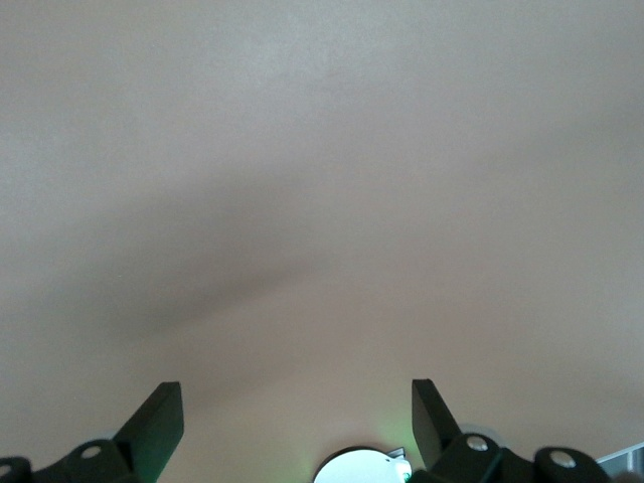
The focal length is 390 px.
> Please report the distance between the lens and the surface at (481, 313).
[A] 57.5 inches [B] 23.1 inches [C] 36.4 inches
B
> Please tell me the depth of the surface at (611, 85) as seen from the camera.
[A] 9.2 inches [B] 42.4 inches [C] 4.3 inches [D] 19.7 inches
D
> Please report the distance between the lens and the surface at (133, 427).
[A] 4.6 inches [B] 8.8 inches [C] 2.4 inches
A
